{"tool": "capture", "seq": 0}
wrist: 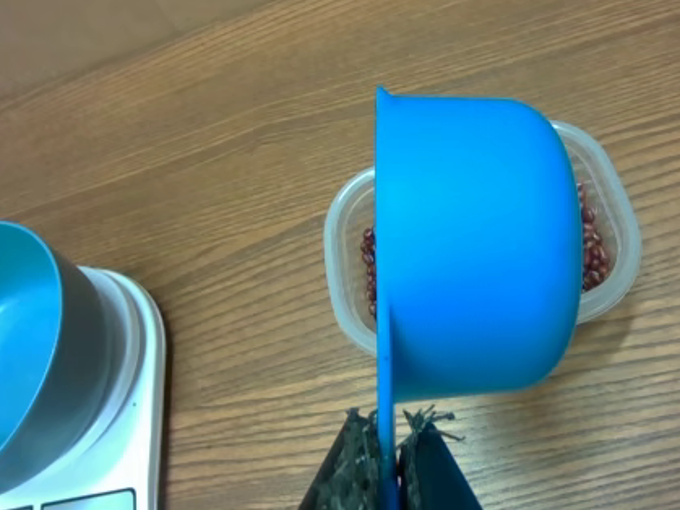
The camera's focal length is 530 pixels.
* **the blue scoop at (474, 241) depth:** 9.2 centimetres
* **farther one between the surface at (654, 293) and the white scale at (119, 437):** The white scale at (119, 437)
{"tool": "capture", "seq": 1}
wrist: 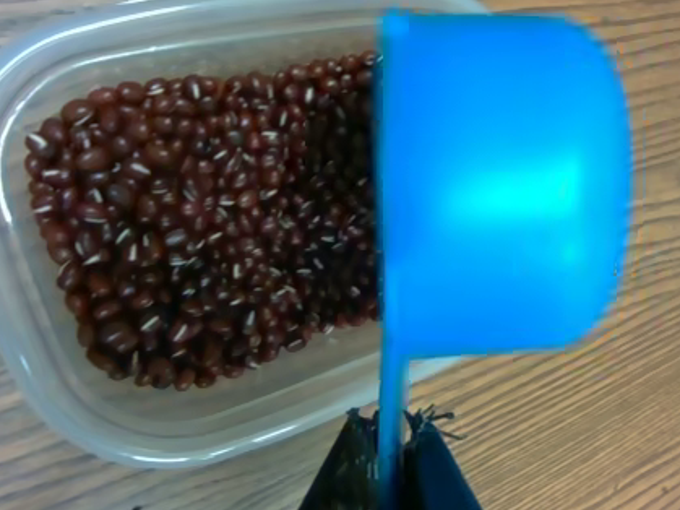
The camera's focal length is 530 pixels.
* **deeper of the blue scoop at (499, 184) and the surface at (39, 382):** The surface at (39, 382)
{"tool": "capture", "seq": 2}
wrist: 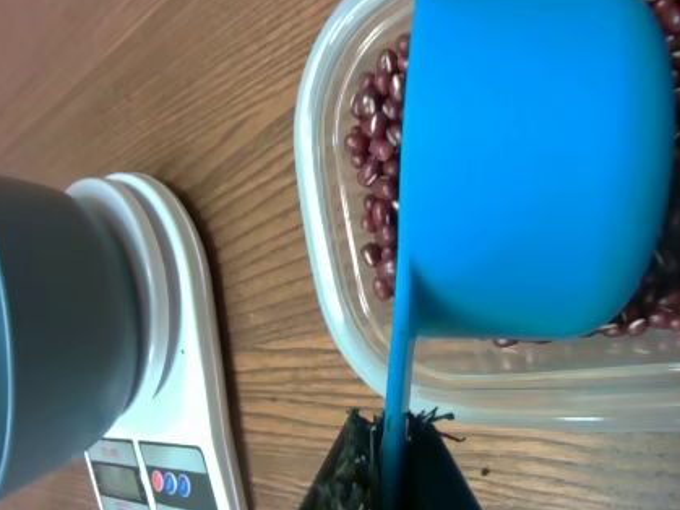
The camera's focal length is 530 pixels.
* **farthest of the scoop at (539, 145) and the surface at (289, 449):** The surface at (289, 449)
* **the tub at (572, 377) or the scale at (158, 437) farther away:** The scale
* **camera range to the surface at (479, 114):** 8.9 centimetres
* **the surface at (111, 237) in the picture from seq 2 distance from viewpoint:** 28.1 centimetres
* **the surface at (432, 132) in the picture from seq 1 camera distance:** 9.3 centimetres
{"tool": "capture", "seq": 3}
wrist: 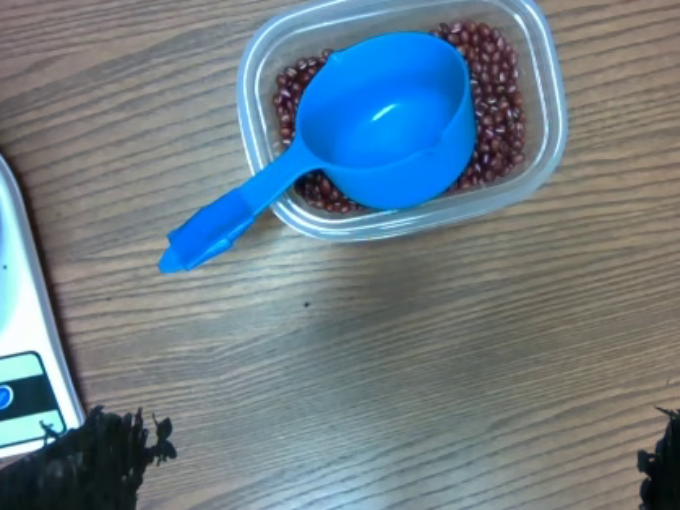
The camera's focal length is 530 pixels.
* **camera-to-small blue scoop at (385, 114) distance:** 29.8 centimetres
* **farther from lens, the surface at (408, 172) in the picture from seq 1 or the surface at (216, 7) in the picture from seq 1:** The surface at (216, 7) in the picture from seq 1
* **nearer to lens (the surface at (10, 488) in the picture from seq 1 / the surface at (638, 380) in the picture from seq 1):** The surface at (10, 488) in the picture from seq 1
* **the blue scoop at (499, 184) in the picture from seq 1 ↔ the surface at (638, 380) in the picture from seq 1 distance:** 26.0 centimetres
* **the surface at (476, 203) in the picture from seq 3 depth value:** 26.5 centimetres
